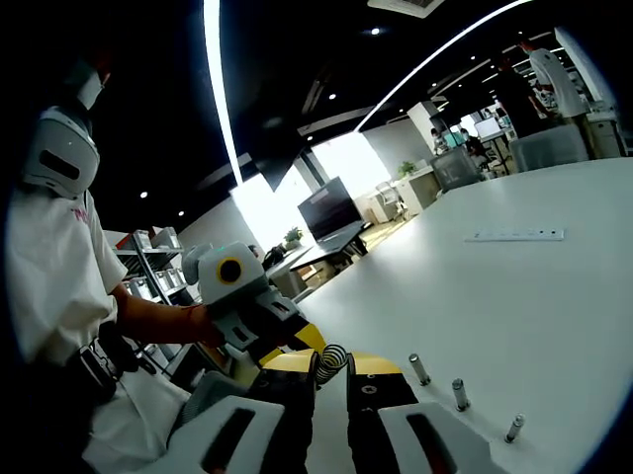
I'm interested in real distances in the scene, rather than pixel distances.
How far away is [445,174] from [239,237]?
3.808 m

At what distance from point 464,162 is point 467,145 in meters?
1.993

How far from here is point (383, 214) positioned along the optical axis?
451.2 cm

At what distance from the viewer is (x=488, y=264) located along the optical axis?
1.106 feet

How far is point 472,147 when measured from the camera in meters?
2.815

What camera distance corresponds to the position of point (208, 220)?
393.9 centimetres

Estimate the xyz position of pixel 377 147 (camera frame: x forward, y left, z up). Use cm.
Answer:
(473.2, -129.3, 266.7)

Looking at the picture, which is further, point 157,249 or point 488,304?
point 157,249

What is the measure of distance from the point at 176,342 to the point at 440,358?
1.297 ft

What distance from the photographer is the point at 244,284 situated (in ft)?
0.672

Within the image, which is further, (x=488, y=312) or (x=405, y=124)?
(x=405, y=124)

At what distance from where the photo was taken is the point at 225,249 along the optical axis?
19.2 centimetres

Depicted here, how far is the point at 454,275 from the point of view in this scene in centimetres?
38.9

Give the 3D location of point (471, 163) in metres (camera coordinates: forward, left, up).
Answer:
(1.589, -1.446, 0.894)

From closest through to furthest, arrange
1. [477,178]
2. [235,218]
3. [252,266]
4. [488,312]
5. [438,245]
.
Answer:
[252,266] < [488,312] < [438,245] < [477,178] < [235,218]

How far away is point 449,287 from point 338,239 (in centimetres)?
60.8

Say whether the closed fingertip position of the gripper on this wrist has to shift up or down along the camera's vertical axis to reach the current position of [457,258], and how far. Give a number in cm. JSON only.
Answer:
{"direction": "up", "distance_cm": 4.9}

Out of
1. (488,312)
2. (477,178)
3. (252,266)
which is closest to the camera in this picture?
(252,266)

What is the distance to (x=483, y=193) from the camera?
680 millimetres

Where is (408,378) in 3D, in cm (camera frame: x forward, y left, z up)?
(24.0, -11.6, -17.7)

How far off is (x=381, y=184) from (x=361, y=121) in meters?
1.707

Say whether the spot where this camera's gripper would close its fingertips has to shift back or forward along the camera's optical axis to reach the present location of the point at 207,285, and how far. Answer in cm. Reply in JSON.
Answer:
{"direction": "forward", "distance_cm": 5.4}

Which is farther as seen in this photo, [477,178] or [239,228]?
[239,228]

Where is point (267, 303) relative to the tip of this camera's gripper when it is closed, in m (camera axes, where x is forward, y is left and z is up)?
(0.082, 0.065, 0.009)

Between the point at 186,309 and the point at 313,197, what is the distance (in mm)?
885

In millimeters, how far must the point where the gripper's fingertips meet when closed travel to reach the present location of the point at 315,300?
612

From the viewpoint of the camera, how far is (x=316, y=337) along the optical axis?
160 millimetres
